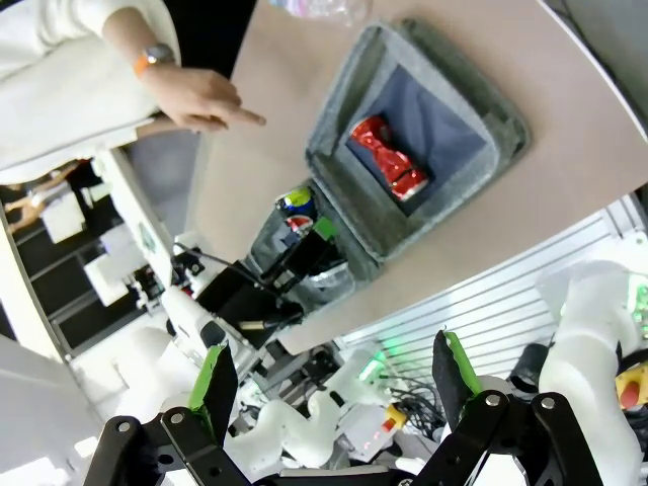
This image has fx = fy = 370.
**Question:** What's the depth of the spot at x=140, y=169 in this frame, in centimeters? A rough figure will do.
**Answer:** 465cm

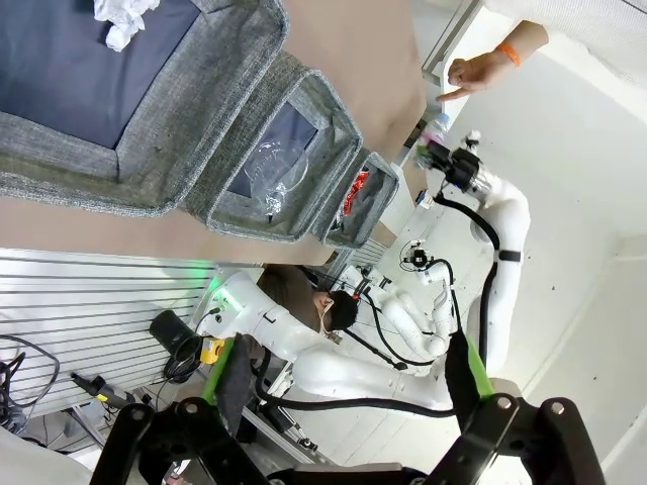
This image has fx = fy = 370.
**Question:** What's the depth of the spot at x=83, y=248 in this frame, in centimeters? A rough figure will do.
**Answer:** 34cm

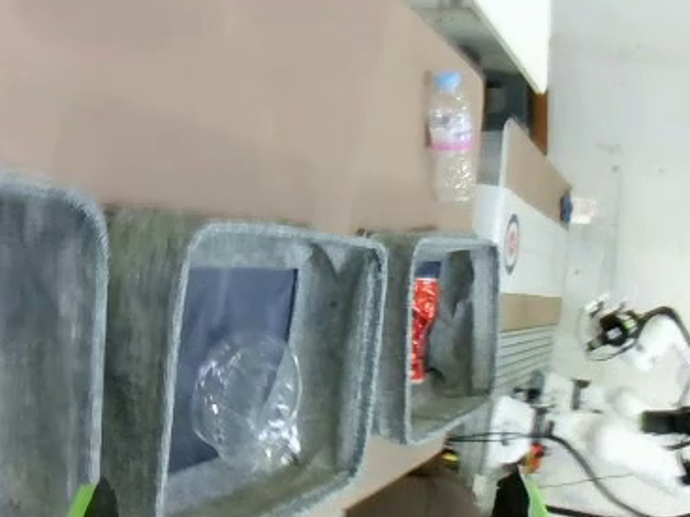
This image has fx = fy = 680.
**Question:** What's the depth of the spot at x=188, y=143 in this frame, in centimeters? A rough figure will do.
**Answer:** 47cm

